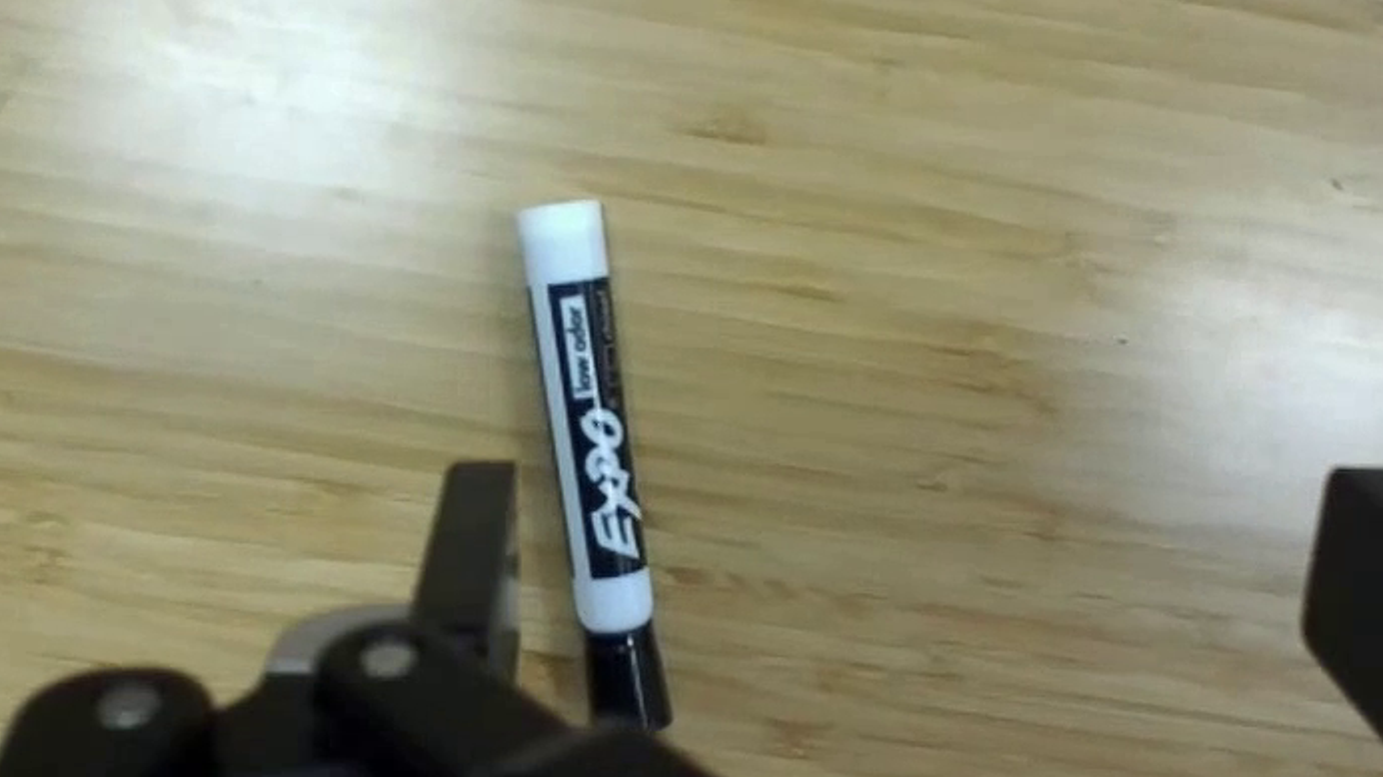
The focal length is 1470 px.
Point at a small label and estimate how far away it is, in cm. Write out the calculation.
Position in the image: (582, 298)
Endpoints: (576, 283), (619, 575)
Size in pixels = sqrt((619 - 576)**2 + (575 - 283)**2) = 295 px
True size ~ 6.1 cm
Distance = focal length * true size / size in pixels = 1470 * 6.1 / 295 = 30.4 cm
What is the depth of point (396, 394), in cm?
31.8
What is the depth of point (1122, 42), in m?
0.323
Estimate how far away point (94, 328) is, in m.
0.313
